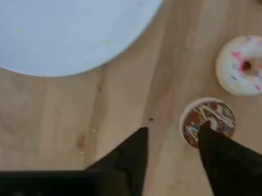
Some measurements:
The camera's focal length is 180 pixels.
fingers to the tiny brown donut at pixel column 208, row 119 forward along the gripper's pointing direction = 1.2 inches
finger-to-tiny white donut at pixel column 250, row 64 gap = 3.5 inches
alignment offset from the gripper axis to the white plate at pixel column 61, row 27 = Left 3.5 inches; up 2.5 inches
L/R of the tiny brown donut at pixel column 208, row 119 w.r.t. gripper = Right
